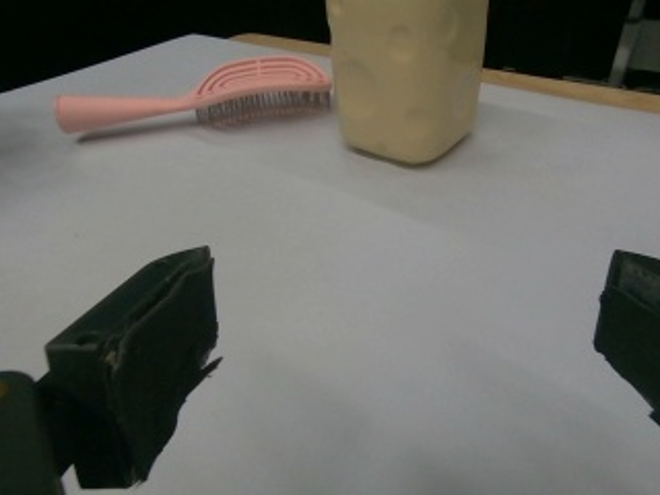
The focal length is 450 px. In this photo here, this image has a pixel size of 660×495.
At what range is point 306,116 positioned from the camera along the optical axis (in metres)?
0.39

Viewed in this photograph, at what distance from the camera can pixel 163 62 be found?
1.823 feet

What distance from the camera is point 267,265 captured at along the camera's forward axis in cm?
24.1

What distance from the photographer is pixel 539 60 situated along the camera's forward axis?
1608mm

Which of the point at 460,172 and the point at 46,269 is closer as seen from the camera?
the point at 46,269

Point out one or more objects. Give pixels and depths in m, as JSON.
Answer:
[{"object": "cup", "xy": [409, 71], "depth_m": 0.257}, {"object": "hairbrush", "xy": [223, 97], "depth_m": 0.371}]

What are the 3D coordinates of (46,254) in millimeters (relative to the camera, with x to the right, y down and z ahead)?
(-163, 4, 269)

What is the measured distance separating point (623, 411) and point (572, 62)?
66.69 inches

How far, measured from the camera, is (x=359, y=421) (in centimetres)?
16.5

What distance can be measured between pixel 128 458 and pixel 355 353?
0.13m

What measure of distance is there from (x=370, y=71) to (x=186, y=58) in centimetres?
37.6

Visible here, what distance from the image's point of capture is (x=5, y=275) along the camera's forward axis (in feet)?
0.85

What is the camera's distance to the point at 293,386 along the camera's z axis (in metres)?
0.18

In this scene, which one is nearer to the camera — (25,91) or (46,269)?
(46,269)

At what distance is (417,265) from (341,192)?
0.08 metres

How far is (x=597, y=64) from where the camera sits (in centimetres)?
149.5

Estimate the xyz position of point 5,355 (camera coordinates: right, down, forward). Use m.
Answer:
(-0.146, 0.049, 0.211)

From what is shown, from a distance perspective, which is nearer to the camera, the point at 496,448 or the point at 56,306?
the point at 496,448
